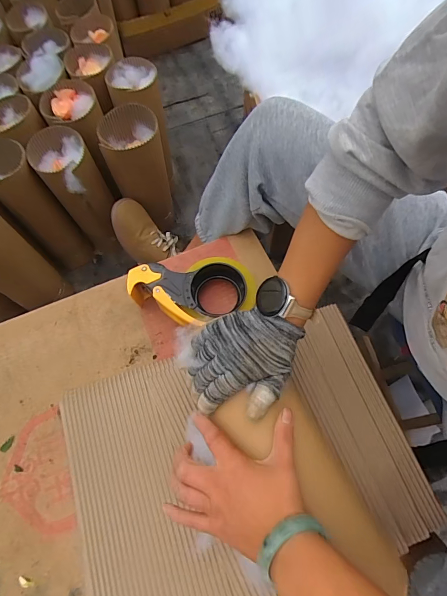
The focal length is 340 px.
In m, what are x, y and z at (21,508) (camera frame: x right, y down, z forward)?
(-0.241, 0.251, 0.404)

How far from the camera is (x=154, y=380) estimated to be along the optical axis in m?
0.442

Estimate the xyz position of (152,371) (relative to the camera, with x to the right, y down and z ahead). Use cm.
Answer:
(-9.5, 9.9, 45.4)

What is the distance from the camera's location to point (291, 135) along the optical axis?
0.411 meters

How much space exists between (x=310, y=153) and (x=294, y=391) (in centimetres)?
29.9

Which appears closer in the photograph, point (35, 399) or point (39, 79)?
point (35, 399)

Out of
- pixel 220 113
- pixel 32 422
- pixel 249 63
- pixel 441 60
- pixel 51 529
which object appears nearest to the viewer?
pixel 441 60

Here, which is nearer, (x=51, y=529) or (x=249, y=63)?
(x=51, y=529)

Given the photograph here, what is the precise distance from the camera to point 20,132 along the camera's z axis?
550mm

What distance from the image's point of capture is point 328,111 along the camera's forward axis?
545 millimetres

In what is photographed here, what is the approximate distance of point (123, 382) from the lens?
448mm

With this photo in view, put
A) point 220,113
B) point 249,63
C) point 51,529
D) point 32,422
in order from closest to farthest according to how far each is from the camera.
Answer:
point 51,529 < point 32,422 < point 249,63 < point 220,113

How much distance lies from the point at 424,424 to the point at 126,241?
64.1 cm

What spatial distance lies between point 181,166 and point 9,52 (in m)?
0.418

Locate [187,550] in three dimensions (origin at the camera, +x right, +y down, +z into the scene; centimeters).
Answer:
(-4.1, 28.3, 37.9)

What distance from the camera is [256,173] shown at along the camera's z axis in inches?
17.19

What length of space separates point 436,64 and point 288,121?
0.211m

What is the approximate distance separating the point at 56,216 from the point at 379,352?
69.2cm

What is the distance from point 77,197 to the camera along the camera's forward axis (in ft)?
1.948

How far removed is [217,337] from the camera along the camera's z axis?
35.4 cm

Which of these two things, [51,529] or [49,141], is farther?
[49,141]

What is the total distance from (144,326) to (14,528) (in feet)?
0.919

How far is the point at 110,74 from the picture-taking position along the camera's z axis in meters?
0.628
